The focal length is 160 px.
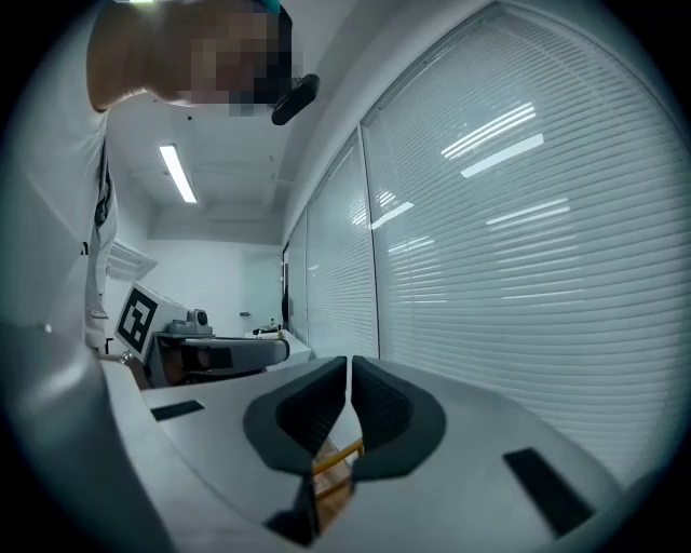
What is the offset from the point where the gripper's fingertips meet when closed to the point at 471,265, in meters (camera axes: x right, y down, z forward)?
(0.330, -0.086, 0.268)

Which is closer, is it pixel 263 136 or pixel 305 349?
pixel 305 349

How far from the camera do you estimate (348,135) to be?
3.011ft

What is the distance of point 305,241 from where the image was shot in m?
1.72

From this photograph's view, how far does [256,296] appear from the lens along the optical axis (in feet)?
9.79

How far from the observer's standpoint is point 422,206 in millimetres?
508

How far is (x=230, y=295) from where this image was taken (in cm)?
275.0

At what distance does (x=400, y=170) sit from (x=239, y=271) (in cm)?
335.4

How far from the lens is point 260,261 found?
3142 mm

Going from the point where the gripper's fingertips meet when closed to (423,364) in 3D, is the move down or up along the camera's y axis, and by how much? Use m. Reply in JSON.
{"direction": "down", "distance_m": 0.240}

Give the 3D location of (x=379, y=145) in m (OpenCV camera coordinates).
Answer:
(0.154, -0.676, 0.696)

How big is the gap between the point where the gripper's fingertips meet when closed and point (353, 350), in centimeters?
80.8

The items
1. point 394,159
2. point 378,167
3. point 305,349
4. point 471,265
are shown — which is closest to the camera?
point 471,265

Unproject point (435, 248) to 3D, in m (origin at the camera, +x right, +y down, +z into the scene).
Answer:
(0.269, -0.089, 0.472)

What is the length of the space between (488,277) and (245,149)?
9.738 ft

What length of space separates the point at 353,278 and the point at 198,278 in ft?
10.99

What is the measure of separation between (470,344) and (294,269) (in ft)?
6.90

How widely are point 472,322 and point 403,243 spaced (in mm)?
352

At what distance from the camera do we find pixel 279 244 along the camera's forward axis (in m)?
3.39

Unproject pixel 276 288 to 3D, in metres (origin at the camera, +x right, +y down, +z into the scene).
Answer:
(-1.491, 0.236, 3.202)

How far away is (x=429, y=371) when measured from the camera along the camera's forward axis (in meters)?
0.47

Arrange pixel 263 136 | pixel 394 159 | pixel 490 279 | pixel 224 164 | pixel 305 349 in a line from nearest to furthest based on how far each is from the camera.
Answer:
pixel 490 279, pixel 394 159, pixel 305 349, pixel 263 136, pixel 224 164

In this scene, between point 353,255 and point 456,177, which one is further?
point 353,255

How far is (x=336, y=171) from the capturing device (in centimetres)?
111.4

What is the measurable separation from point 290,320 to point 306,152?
98.11 inches

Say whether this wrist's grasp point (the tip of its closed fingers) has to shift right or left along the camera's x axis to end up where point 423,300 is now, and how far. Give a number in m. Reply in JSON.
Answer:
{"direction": "right", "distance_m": 0.250}
